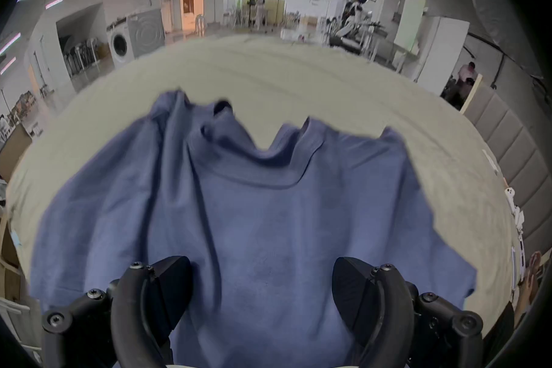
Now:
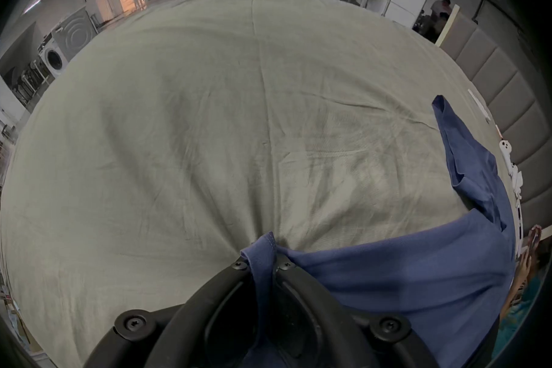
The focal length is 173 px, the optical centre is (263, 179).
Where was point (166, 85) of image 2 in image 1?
[359, 110]
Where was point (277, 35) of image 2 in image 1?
[391, 102]
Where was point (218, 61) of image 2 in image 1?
[377, 109]
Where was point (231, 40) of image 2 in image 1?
[372, 97]
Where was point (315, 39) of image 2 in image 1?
[407, 110]
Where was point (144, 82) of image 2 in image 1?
[338, 100]
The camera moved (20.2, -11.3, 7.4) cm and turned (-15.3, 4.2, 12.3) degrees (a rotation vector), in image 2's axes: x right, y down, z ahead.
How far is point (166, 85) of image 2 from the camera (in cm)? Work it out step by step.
Same point in image 1: (359, 110)
Lens distortion: too large to triangulate
Estimated depth ≈ 13.6 cm
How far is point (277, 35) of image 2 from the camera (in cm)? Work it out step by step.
Same point in image 1: (391, 102)
Lens distortion: too large to triangulate
Estimated depth ≈ 18.0 cm
